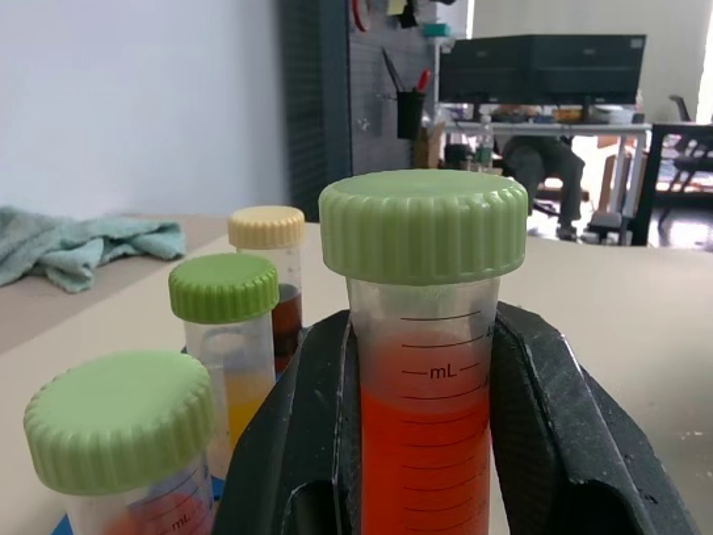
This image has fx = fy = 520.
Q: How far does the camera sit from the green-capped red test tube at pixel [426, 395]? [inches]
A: ~3.3 inches
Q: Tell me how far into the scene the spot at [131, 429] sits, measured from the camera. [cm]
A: ~9.6 centimetres
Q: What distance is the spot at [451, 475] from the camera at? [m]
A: ~0.087 metres
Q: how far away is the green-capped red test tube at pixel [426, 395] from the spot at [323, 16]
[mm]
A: ~1083 millimetres
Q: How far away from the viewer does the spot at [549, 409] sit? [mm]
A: ~63 millimetres
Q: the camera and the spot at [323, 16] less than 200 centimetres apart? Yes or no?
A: yes
